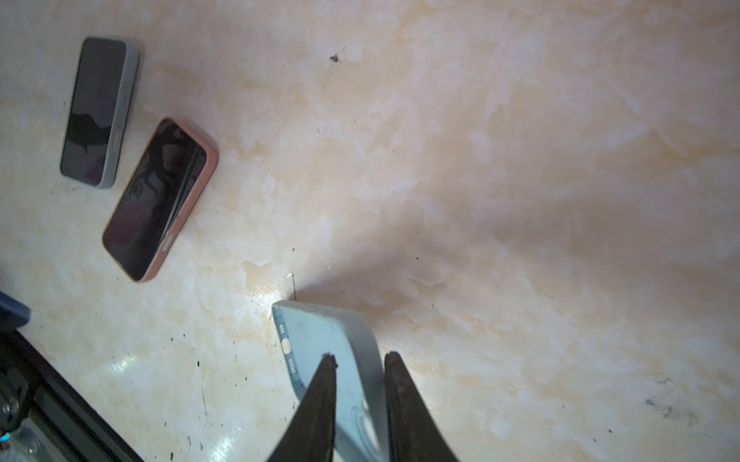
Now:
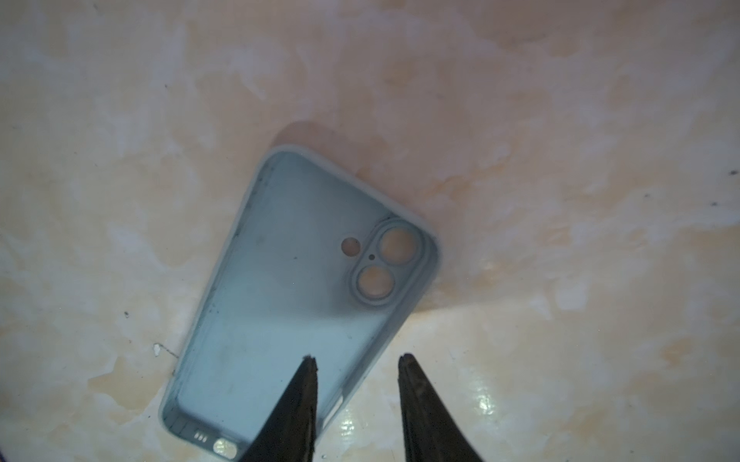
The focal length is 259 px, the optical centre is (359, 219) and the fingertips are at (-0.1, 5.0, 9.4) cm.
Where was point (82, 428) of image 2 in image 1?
[216, 277]
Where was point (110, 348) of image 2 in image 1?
[270, 256]
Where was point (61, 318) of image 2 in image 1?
[264, 226]
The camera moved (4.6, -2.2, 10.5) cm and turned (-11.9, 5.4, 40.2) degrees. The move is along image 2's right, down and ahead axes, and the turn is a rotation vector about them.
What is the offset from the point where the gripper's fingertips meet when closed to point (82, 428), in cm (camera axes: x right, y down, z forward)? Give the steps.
In image 1: (216, 277)
Lens distortion: small
Without the rotation = (216, 277) rotated by (11.9, -5.4, -40.2) degrees = (248, 313)
Disparity in x = 248 - 82 = 166 px
Pixels from centre = 248 - 359 = -111 px
Depth = (focal length * move right - pixels from centre * move ahead) / disparity = (259 * 4.6 - (-111) * 10.5) / 166 = (1191.4 - (-1165.5)) / 166 = 2356.9 / 166 = 14.2 cm
Right of the camera ≈ -15.2 cm
Down from the camera ≈ 10.8 cm
From the fingertips = (right, down, depth) - fingertips = (-15.2, 10.8, 14.2) - (-0.1, 5.0, 9.4) = (-15.1, 5.8, 4.8) cm
Between the fingers? no
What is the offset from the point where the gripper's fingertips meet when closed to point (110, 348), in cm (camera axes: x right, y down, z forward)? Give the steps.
In image 1: (270, 256)
Lens distortion: small
Without the rotation = (270, 256) rotated by (11.9, -5.4, -40.2) degrees = (274, 263)
Disparity in x = 274 - 110 = 164 px
Pixels from centre = 274 - 359 = -85 px
Depth = (focal length * move right - pixels from centre * move ahead) / disparity = (259 * 4.6 - (-85) * 10.5) / 164 = (1191.4 - (-892.5)) / 164 = 2083.9 / 164 = 12.7 cm
Right of the camera ≈ -12.2 cm
Down from the camera ≈ 5.9 cm
From the fingertips = (right, down, depth) - fingertips = (-12.2, 5.9, 12.7) - (-0.1, 5.0, 9.4) = (-12.1, 0.9, 3.3) cm
Between the fingers? no
